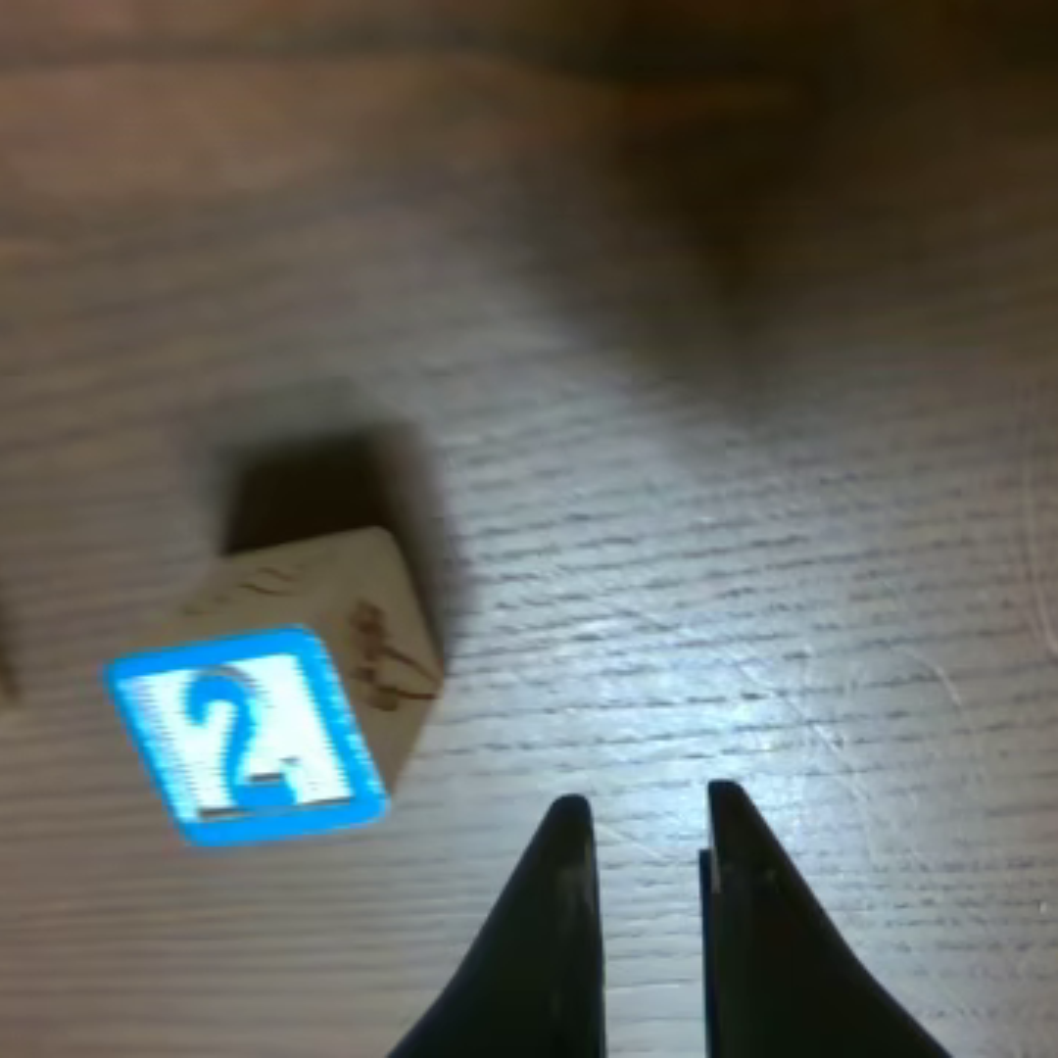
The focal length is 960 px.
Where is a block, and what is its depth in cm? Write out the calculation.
Location: (274, 686)
Opposite edges: (138, 745), (429, 644)
Size in the image = sqrt((429 - 138)^2 + (745 - 644)^2) = 308 px
Real size ≈ 4.0 cm
Depth = focal length * real size / size in the image = 960 * 4.0 / 308 = 12.5 cm
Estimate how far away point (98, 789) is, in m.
0.16
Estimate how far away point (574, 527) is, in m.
0.14
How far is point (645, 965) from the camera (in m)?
0.17
